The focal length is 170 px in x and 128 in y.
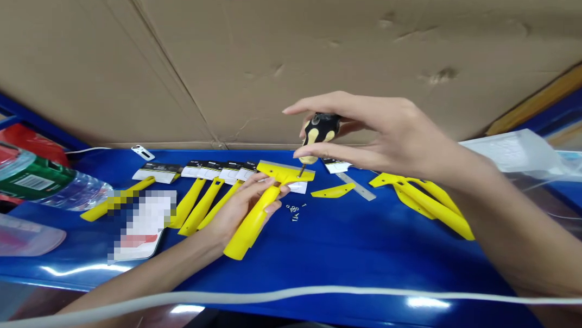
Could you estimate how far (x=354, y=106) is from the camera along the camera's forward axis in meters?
0.13

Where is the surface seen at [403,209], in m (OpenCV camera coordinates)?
(0.212, 0.114, 0.360)

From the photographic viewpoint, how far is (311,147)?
16.3cm

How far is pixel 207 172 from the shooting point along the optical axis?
1.300ft

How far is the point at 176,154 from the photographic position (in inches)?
19.47

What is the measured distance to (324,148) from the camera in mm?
164

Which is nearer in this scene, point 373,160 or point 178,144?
point 373,160

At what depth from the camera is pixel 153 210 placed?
14.45 inches

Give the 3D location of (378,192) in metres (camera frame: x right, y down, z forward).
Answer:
(0.181, 0.079, 0.386)

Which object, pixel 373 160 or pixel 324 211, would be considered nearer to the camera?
pixel 373 160

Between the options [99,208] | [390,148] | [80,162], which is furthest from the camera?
[80,162]

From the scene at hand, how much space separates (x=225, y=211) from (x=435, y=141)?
10.24 inches

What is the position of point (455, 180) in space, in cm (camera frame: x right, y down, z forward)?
(13.4, 1.8, 15.8)

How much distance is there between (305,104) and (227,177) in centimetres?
30.8

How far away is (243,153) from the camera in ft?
1.62

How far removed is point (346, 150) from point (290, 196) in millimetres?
241

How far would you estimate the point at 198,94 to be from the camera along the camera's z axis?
306 millimetres

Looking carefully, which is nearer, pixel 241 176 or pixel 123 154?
pixel 241 176

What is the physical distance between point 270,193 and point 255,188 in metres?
0.03

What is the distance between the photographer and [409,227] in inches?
13.14

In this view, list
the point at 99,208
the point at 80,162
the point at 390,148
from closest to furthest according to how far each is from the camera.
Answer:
the point at 390,148 → the point at 99,208 → the point at 80,162

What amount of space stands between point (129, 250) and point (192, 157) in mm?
308

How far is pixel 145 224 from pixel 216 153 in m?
0.28
